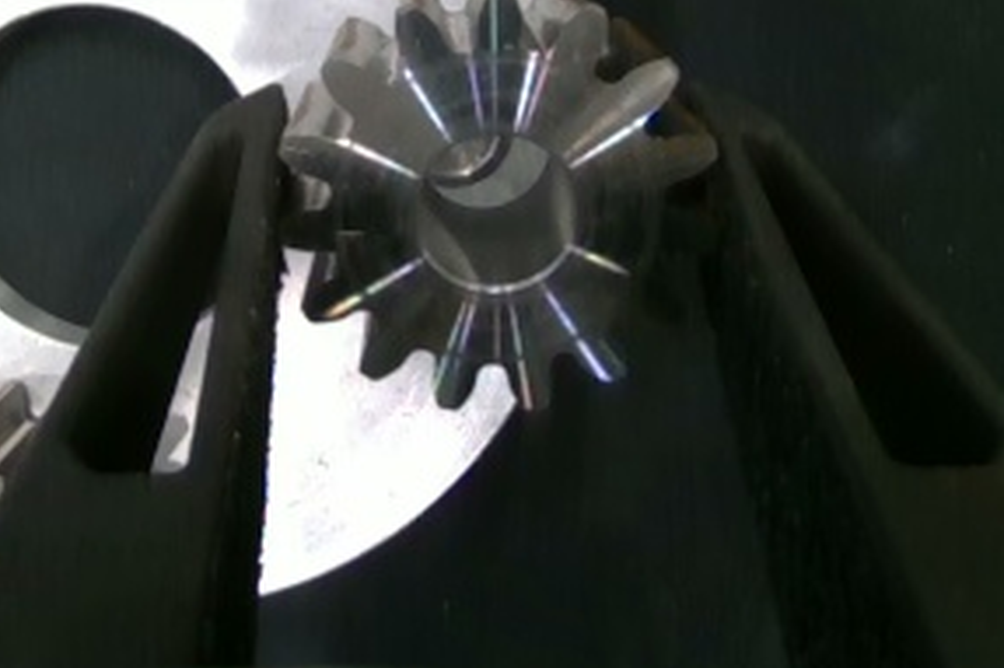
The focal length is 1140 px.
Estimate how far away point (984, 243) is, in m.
0.16
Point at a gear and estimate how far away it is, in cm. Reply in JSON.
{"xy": [481, 159], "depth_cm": 10.5}
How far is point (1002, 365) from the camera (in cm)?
16.2
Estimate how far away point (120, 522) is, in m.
0.07
